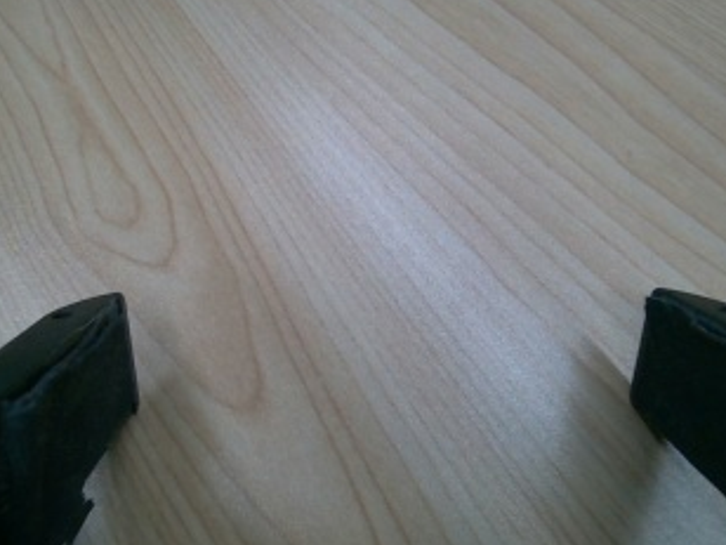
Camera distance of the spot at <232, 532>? Roughly 8.5 cm
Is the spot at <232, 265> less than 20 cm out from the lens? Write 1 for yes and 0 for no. 1
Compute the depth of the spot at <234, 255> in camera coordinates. Roughly 10.8 cm
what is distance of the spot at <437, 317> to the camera Roughly 10.4 cm
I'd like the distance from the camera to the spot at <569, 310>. Roughly 10.6 cm
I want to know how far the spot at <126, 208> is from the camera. Roughly 11.2 cm
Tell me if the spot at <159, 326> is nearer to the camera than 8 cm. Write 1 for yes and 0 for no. 0
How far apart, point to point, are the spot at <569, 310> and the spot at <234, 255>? Roughly 7.0 cm
